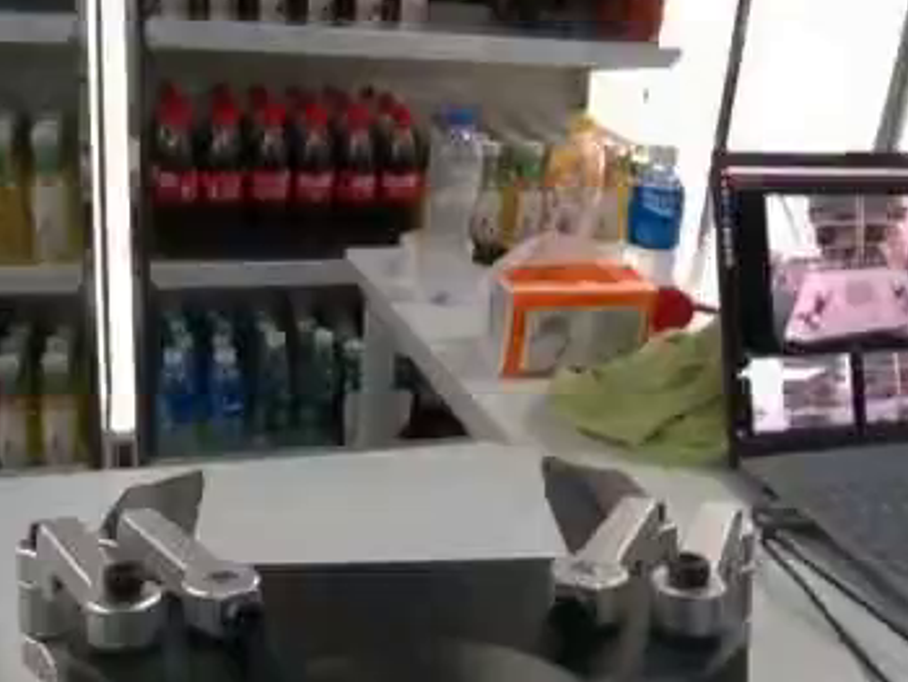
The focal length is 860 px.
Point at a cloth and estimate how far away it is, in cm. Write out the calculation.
Position in the image: (644, 400)
Endpoints: (551, 404), (722, 393)
Size in pixels = sqrt((722 - 551)^2 + (404 - 393)^2) = 171 px
Real size: about 13.5 cm
Depth = focal length * real size / size in pixels = 860 * 13.5 / 171 = 67.9 cm
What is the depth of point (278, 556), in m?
0.531
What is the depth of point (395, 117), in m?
1.411
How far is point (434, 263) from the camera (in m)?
1.018
